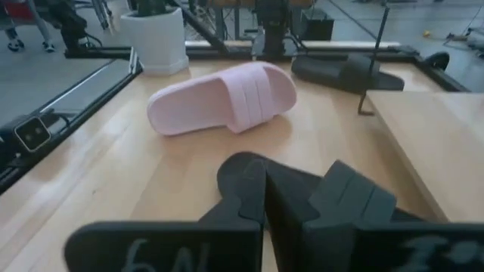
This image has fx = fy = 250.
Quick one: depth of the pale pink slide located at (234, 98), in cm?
Around 36.9 centimeters.
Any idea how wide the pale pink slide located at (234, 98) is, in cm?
Around 9.7 centimeters.
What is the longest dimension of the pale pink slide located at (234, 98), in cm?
Around 23.9 centimeters.
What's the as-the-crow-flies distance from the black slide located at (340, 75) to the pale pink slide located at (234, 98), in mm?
Around 274 millimeters.
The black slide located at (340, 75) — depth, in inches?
Around 20.4 inches.
